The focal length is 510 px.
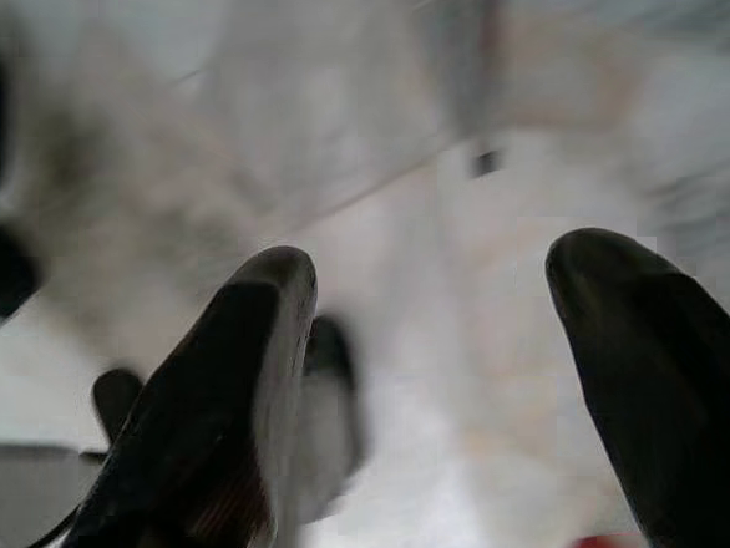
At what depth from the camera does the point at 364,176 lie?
20.67 inches

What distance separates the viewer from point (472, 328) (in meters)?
0.539

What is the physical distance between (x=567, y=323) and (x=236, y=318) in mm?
62

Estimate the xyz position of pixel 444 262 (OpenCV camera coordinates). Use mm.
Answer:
(84, -13, 533)

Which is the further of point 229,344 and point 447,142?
point 447,142

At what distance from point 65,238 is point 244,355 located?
68.4cm

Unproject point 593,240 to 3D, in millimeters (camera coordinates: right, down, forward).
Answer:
(42, -6, 93)

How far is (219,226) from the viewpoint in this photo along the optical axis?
546mm

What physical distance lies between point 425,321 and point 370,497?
8.15 inches

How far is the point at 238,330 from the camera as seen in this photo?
65mm

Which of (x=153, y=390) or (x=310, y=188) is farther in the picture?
(x=310, y=188)

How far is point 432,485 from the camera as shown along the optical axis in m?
0.558

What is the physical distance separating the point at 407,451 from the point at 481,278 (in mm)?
206

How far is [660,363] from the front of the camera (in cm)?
6.5

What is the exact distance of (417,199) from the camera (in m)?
0.526

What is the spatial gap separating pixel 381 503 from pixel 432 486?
6.0 centimetres

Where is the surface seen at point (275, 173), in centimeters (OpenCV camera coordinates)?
(-9.4, -10.6, 53.0)

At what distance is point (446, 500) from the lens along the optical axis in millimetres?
560

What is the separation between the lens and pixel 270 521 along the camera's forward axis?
0.224ft

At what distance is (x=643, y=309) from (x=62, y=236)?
710 millimetres

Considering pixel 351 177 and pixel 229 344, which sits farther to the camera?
pixel 351 177
